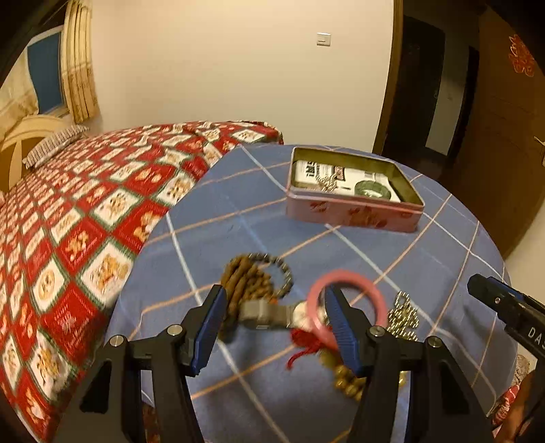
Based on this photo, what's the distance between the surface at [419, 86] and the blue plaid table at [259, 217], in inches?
122.2 in.

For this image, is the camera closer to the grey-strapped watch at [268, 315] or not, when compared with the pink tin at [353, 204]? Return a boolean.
True

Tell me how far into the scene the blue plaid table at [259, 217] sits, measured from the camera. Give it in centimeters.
27.2 cm.

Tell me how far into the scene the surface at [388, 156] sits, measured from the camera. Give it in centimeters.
206.0 cm.

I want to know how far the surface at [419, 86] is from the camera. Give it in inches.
68.3 in.

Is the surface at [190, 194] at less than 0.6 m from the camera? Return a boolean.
True

